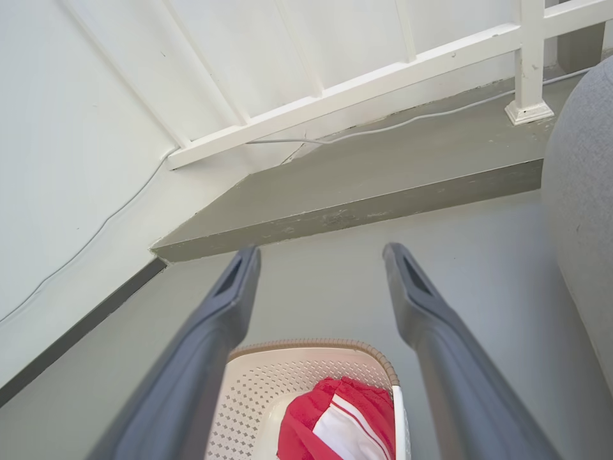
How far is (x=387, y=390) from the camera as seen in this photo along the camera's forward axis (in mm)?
404

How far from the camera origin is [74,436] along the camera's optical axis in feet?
2.15

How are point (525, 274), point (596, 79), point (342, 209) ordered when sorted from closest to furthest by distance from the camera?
point (596, 79)
point (525, 274)
point (342, 209)

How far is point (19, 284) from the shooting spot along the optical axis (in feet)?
2.51

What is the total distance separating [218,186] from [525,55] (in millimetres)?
787

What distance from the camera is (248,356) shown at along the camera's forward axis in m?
0.44

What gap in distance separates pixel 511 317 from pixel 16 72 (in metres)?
1.01

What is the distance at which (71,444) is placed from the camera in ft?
2.10

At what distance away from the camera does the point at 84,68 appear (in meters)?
0.67

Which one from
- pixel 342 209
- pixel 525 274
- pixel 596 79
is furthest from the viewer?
pixel 342 209

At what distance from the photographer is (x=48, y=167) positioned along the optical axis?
702mm

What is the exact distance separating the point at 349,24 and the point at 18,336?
117.5cm

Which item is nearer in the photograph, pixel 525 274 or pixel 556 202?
pixel 556 202

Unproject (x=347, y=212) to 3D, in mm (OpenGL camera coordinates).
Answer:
(90, 38, -684)

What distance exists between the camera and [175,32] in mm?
729

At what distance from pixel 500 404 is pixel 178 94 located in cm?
89.1

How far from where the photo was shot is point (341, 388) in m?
0.42

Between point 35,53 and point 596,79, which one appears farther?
point 35,53

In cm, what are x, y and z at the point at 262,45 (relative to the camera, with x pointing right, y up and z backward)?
(-11.3, 46.8, -78.7)

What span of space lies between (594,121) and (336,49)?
0.67 metres

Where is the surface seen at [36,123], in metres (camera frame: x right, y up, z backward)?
(-0.584, 0.230, -0.661)

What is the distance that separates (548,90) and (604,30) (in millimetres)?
167
